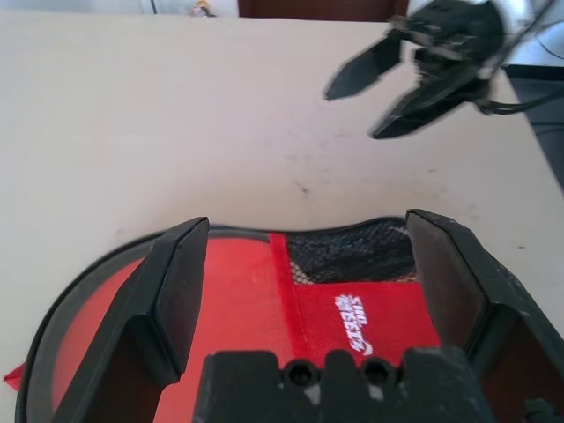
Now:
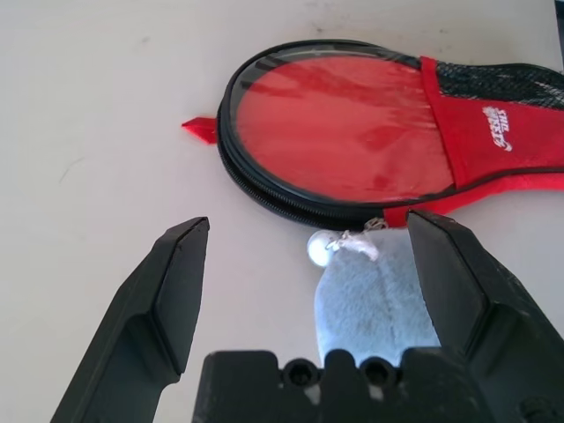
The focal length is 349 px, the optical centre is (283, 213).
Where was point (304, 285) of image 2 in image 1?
out of view
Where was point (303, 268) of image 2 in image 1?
out of view
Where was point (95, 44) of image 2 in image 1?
[55, 265]
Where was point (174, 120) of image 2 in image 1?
hidden
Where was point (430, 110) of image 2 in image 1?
hidden
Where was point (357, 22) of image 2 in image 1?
[331, 182]
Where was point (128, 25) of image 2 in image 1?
[91, 232]
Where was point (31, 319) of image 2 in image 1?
out of view
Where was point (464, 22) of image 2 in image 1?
[437, 162]
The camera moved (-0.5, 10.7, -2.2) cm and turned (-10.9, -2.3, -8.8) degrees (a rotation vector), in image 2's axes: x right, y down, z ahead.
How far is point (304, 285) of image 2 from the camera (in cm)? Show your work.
In image 1: out of view, so can't triangulate
Estimated depth ≈ 20.0 cm
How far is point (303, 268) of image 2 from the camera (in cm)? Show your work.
In image 1: out of view, so can't triangulate
Estimated depth ≈ 20.5 cm
